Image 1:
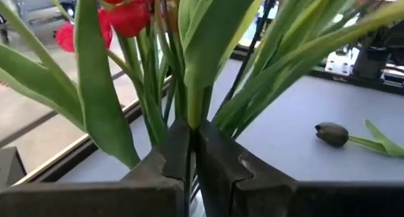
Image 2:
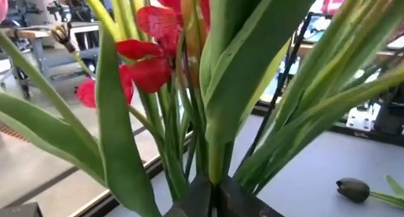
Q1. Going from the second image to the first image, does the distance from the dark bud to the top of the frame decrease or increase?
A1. Decrease.

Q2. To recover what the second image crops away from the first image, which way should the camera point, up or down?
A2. Down.

